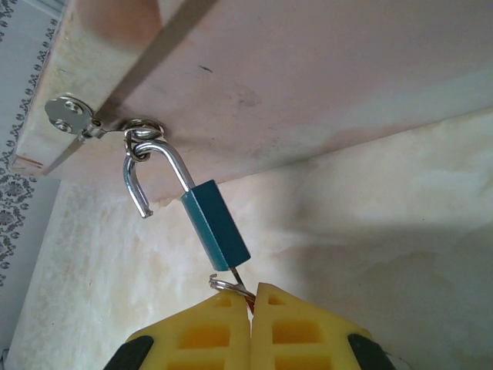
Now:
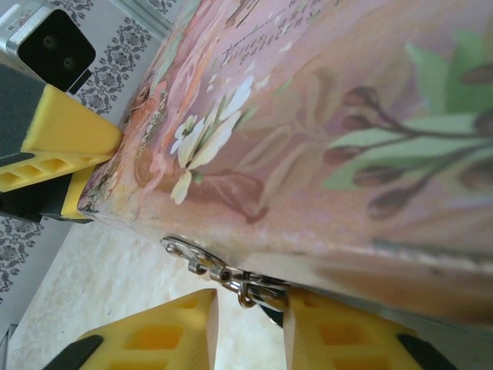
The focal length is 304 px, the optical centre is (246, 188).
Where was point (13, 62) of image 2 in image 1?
out of view
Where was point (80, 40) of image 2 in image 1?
out of view
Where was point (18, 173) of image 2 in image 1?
out of view
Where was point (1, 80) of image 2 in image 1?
out of view
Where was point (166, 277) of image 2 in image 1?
[132, 224]
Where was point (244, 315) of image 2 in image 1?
hidden
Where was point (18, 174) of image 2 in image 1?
out of view
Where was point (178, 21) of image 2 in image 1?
out of view
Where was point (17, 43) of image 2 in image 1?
out of view
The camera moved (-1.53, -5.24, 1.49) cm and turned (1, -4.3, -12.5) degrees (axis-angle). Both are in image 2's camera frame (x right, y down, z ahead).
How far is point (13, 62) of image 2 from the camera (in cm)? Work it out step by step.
Same point in image 1: out of view, so can't triangulate
Depth ~ 18.7 cm
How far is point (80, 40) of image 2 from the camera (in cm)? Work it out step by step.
Same point in image 1: out of view, so can't triangulate
Depth ~ 20.7 cm
